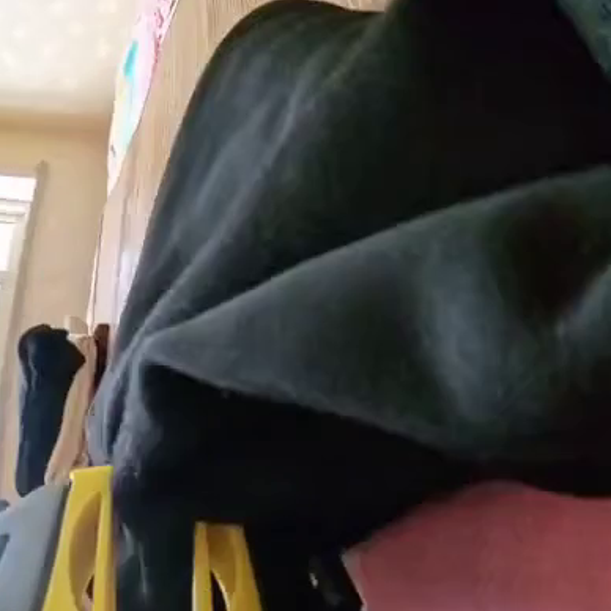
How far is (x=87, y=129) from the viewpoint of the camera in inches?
92.81

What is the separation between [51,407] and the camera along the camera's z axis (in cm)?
88.2

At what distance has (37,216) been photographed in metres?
2.068

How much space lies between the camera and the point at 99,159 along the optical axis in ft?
7.686

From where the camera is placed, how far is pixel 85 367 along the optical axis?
3.067 feet

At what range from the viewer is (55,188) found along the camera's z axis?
216.4 centimetres

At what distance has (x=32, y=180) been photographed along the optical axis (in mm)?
2122
